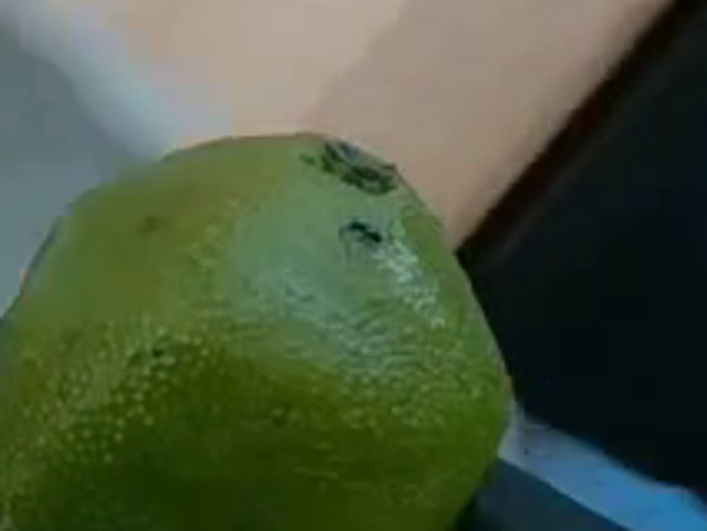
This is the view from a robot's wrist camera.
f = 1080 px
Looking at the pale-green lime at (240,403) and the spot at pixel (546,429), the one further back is the spot at pixel (546,429).
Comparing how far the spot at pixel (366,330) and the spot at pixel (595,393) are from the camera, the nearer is the spot at pixel (366,330).
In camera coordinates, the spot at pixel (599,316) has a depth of 29.2 centimeters.
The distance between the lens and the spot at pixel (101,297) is 8.0 centimeters.
